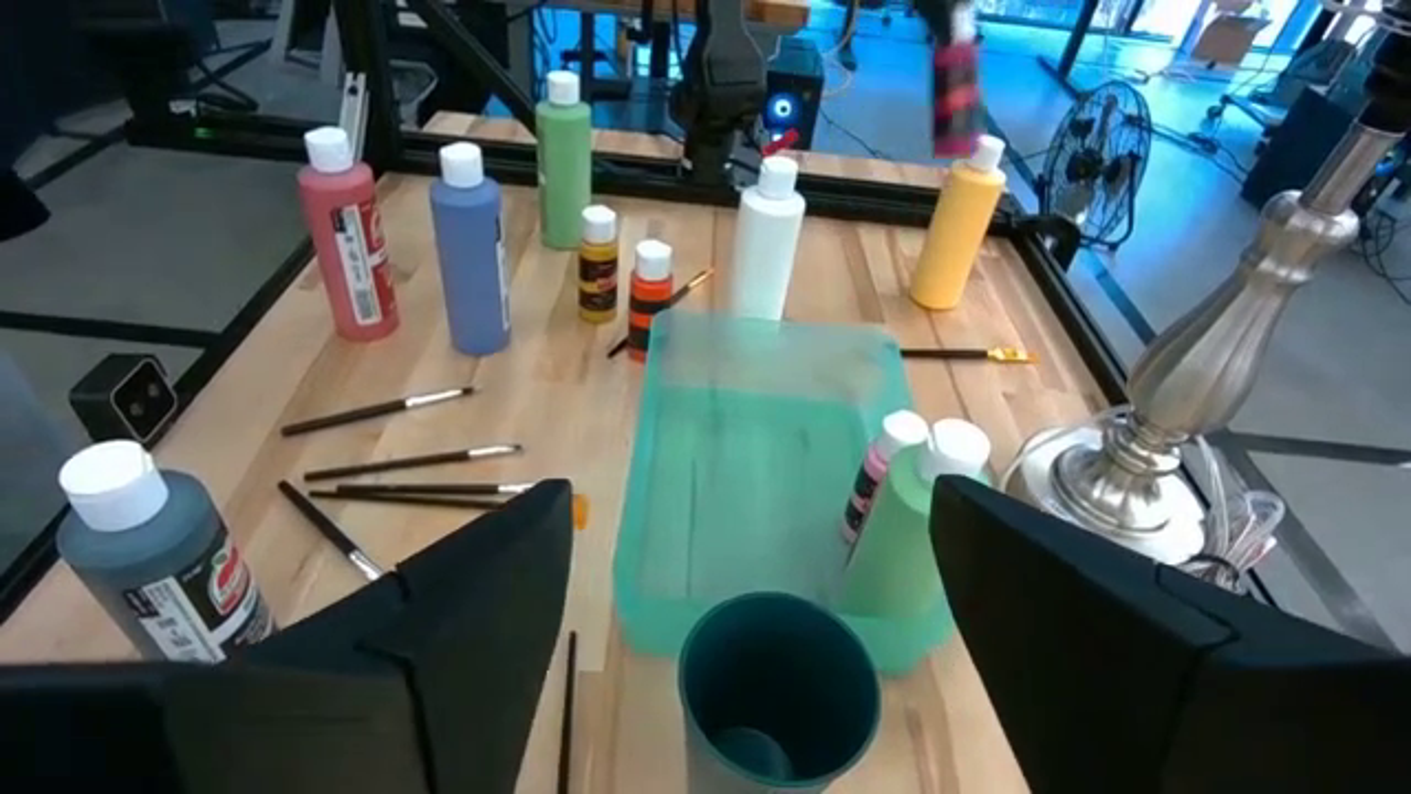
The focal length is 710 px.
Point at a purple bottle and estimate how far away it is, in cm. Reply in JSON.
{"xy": [464, 190], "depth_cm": 49.2}
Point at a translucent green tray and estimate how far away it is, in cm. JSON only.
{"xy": [772, 395], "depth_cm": 58.0}
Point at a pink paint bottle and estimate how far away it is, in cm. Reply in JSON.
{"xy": [905, 426], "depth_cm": 41.5}
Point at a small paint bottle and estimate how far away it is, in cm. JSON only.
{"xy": [649, 301], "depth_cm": 55.4}
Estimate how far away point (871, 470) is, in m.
0.432
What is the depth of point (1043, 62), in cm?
453.8
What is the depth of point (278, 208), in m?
2.374
